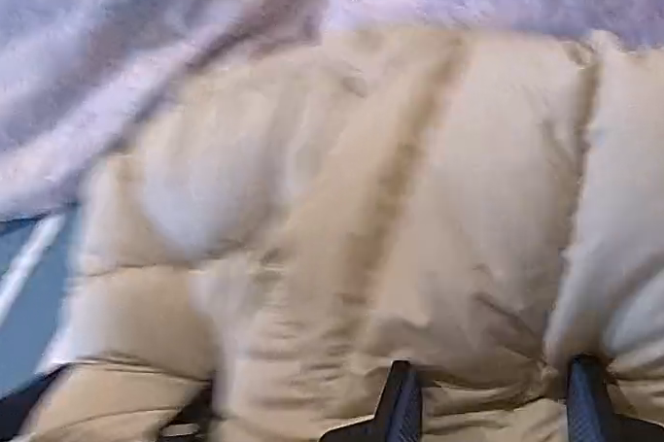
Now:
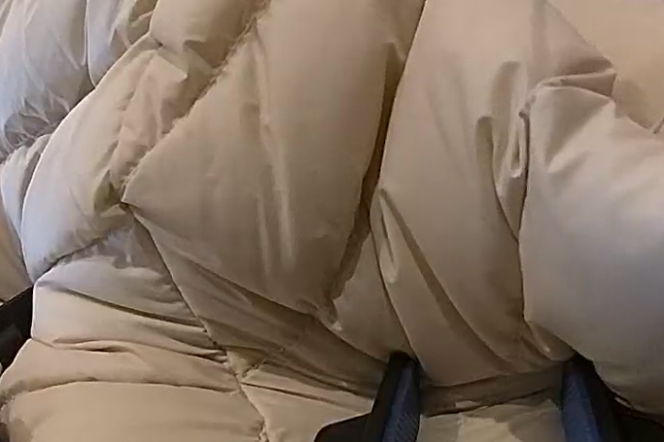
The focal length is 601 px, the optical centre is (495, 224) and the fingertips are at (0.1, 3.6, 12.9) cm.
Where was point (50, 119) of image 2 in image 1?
[242, 239]
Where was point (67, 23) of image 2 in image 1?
[260, 169]
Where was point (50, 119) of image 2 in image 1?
[243, 239]
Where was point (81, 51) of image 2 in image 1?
[273, 189]
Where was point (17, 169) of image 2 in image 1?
[212, 277]
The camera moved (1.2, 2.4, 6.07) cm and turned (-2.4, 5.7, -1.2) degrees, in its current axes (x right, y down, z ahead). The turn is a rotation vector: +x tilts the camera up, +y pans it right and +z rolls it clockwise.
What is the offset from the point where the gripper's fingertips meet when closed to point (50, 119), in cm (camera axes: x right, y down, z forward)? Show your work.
Match in image 1: (242, 239)
Lens distortion: too large to triangulate
Depth by eye ≈ 12.2 cm
Right of the camera ≈ -11.5 cm
Down from the camera ≈ -2.7 cm
From the fingertips = (right, down, depth) - fingertips = (-11.5, -2.7, 12.2) - (0.1, 3.6, 12.9) = (-11.6, -6.3, -0.7) cm
Between the fingers? no
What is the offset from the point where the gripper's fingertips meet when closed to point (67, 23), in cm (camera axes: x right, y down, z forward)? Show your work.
Match in image 1: (260, 169)
Lens distortion: too large to triangulate
Depth by eye ≈ 11.1 cm
Right of the camera ≈ -10.2 cm
Down from the camera ≈ -4.8 cm
From the fingertips = (right, down, depth) - fingertips = (-10.2, -4.8, 11.1) - (0.1, 3.6, 12.9) = (-10.3, -8.4, -1.8) cm
Between the fingers? no
